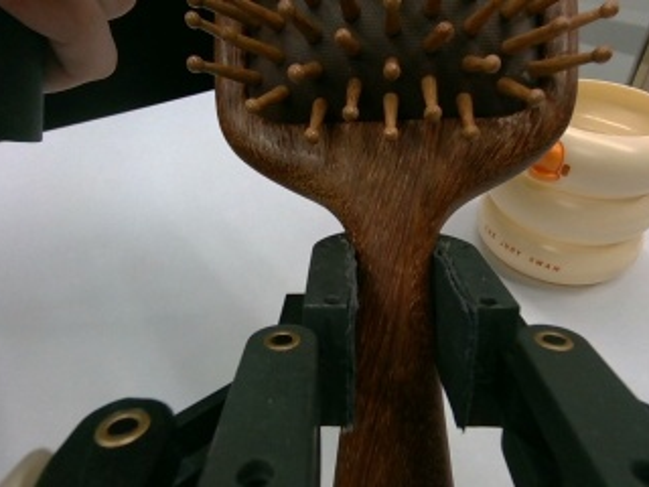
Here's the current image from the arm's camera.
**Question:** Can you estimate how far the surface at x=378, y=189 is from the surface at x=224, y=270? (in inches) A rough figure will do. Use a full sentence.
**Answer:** The direct distance between the surface at x=224, y=270 and the surface at x=378, y=189 works out to 9 in.

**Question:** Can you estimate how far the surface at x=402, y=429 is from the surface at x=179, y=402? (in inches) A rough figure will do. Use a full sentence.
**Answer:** The direct distance between the surface at x=179, y=402 and the surface at x=402, y=429 works out to 7 in.

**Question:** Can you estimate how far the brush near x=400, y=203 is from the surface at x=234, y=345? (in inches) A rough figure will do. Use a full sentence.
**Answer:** The direct distance between the surface at x=234, y=345 and the brush near x=400, y=203 works out to 7 in.

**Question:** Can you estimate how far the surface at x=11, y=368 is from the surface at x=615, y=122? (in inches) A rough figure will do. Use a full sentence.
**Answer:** The direct distance between the surface at x=615, y=122 and the surface at x=11, y=368 works out to 15 in.

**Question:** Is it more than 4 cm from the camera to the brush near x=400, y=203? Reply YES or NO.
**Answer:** YES

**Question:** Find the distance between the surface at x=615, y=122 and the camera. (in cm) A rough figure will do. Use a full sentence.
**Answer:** The surface at x=615, y=122 has a depth from the camera of 26 cm.

